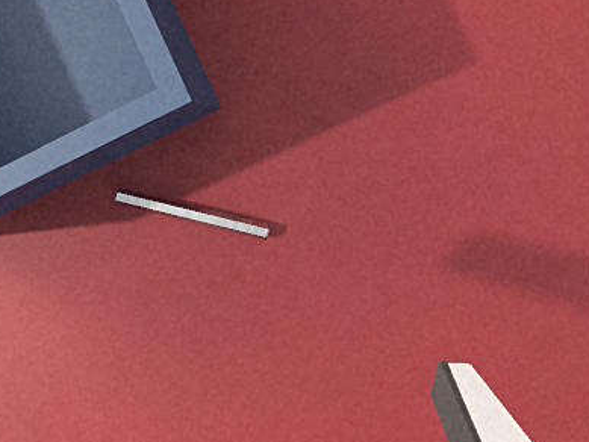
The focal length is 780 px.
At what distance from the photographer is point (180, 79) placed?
0.491ft

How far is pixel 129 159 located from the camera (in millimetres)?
193

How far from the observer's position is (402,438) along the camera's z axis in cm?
19.7

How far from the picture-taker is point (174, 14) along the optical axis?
0.597ft

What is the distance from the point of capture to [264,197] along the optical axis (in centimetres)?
19.2

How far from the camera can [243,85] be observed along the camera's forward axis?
7.47 inches

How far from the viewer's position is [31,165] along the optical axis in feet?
0.502

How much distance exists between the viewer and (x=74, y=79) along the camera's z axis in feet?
0.618

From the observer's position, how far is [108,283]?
0.197 m
